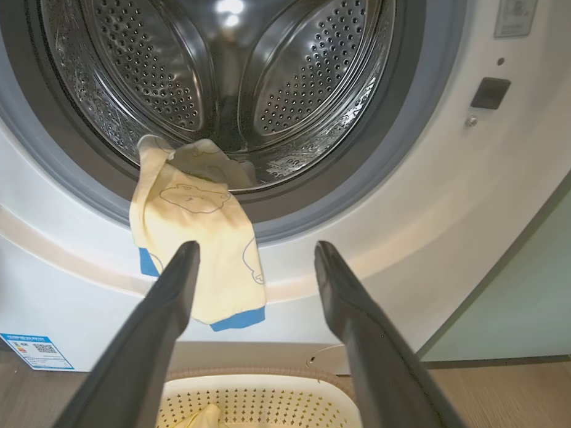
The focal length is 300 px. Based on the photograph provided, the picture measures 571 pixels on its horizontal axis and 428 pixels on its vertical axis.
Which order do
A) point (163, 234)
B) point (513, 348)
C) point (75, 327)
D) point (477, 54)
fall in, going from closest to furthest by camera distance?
1. point (477, 54)
2. point (163, 234)
3. point (75, 327)
4. point (513, 348)

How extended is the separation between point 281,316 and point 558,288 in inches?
13.51

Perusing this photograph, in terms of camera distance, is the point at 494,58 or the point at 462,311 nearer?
the point at 494,58

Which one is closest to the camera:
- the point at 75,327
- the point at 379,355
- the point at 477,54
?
the point at 379,355

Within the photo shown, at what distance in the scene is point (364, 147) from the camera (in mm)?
260

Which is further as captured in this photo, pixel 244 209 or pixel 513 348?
pixel 513 348

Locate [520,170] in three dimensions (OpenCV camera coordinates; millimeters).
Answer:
(194, -36, 259)

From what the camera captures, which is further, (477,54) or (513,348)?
(513,348)

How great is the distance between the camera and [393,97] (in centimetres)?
23.3

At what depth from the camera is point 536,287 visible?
38.1cm

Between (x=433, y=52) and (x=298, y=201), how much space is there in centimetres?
15.9

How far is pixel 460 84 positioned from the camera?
0.223 metres

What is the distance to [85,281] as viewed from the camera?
307mm

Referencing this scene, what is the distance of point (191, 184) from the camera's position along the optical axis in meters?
0.333

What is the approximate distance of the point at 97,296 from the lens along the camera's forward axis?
0.326m

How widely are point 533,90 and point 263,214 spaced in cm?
23.5

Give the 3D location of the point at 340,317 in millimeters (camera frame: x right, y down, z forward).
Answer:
(15, 28, 83)

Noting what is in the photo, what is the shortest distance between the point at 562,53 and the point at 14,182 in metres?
0.428

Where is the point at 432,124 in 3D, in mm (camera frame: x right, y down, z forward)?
(115, -70, 244)

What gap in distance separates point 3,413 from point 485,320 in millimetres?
727

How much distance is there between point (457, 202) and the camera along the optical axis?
282mm

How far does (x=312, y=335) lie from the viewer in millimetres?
407

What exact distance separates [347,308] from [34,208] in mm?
306
